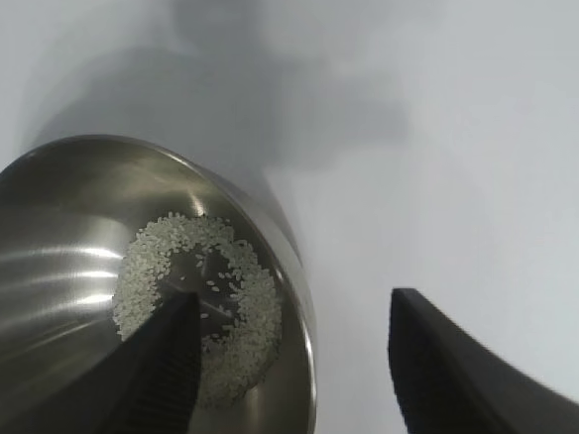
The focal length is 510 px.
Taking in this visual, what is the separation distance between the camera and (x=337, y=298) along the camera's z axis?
29.2cm

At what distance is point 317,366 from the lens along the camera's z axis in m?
0.297

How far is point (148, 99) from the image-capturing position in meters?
0.312

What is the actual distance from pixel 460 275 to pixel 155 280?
0.177 meters

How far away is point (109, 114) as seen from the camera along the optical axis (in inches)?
12.58

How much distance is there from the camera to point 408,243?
0.918 feet

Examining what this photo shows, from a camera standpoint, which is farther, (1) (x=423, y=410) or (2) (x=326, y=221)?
(2) (x=326, y=221)

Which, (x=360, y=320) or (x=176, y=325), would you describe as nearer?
(x=176, y=325)

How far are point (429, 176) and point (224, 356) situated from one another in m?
0.157

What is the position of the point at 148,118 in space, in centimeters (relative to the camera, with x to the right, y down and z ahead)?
(-8.8, -6.1, 31.3)

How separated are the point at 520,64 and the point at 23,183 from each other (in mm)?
252

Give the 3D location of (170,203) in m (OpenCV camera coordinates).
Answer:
(-0.071, -0.008, 0.303)

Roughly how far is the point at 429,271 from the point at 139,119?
195 millimetres

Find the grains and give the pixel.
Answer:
(256, 303)

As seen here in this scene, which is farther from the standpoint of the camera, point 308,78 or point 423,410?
point 308,78

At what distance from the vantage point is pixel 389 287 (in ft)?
0.933

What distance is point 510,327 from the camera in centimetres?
27.0

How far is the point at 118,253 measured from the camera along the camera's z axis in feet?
1.006
